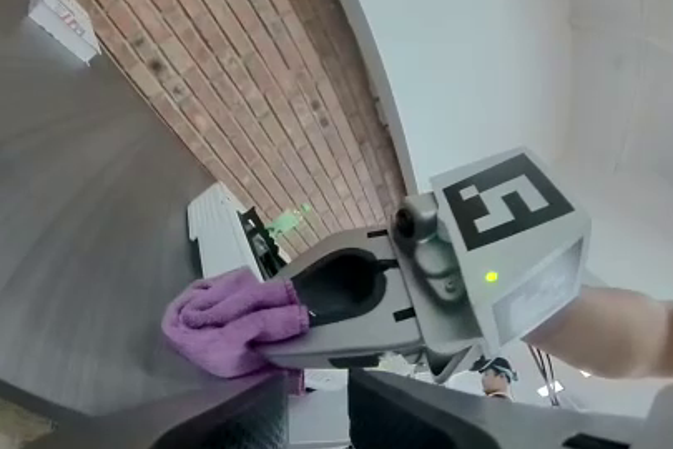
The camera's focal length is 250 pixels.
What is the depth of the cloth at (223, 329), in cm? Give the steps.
Real span: about 7.2 cm
Opposite edges: (189, 360), (283, 277)
Apparent span = sqrt((283 - 189)^2 + (360 - 277)^2) = 125 px
Depth = focal length * real span / apparent span = 250 * 7.2 / 125 = 14.4 cm
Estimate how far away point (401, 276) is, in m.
0.145
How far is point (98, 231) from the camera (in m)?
0.188
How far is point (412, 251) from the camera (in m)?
0.143
